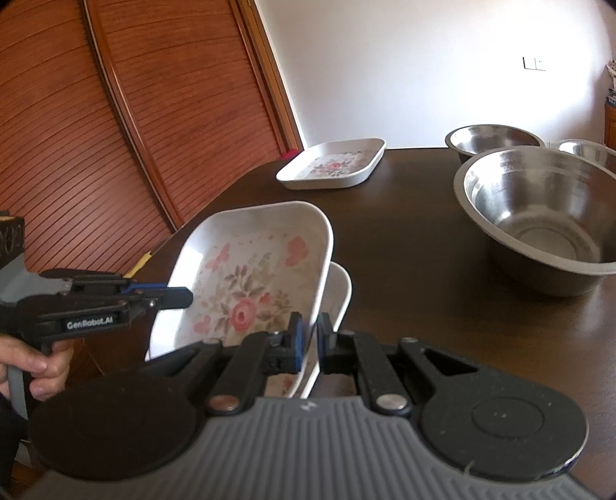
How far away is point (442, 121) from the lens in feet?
5.528

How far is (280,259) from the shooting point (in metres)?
0.173

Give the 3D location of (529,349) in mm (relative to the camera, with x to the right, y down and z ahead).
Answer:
(134, 57, 129)

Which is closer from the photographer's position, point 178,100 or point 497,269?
point 497,269

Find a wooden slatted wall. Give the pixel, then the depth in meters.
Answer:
(116, 115), 0.651 meters

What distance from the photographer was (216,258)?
0.197 metres

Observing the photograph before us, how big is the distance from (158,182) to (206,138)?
0.888 ft

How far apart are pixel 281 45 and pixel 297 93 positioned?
449mm

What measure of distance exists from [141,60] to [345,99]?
63.55 inches

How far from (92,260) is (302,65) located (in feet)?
6.618

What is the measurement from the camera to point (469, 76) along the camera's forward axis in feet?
4.481

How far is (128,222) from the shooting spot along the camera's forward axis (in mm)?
759

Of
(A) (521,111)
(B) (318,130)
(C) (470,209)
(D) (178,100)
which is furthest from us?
(B) (318,130)

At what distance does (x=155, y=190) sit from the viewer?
802mm

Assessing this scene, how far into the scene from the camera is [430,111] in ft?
5.510

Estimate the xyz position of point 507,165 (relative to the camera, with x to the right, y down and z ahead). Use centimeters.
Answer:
(17.1, -7.8, 19.4)

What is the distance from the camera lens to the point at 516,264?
5.71 inches

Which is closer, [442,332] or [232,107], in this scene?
[442,332]
